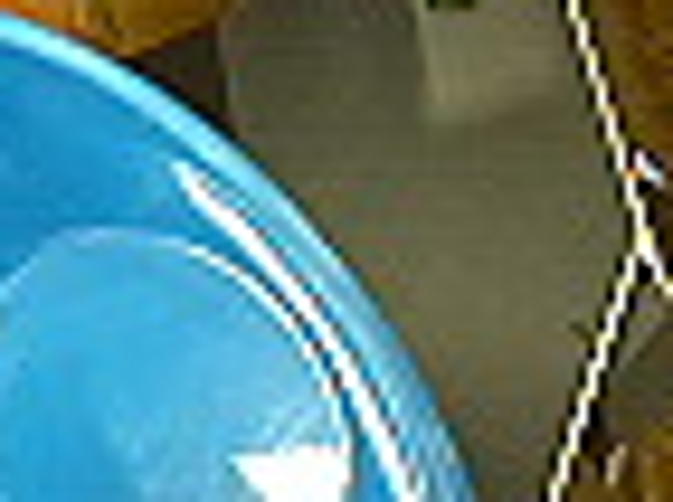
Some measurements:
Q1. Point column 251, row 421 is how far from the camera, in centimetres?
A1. I'd say 18 cm.

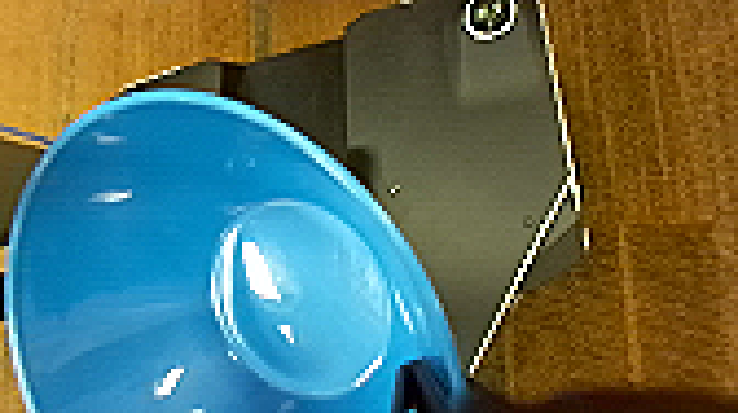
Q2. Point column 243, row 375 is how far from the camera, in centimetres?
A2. I'd say 19 cm.

